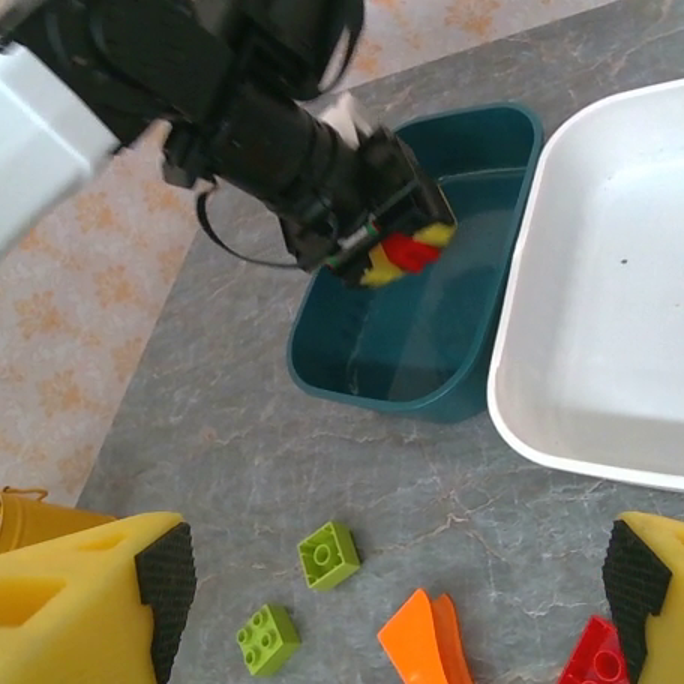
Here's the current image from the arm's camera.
Viewing the camera frame correctly, on which side of the gripper is the small green brick seen at (327,552), left or right? Answer in JSON.
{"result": "left"}
Does the white tub seen at (665,353) lie within pixel columns 0 to width / 2? Answer in JSON.
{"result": "no"}
Suppose a toy car drives from the white tub seen at (665,353) straight to the photo's right side. Does it have to cross the middle of the photo? Answer in JSON.
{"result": "no"}
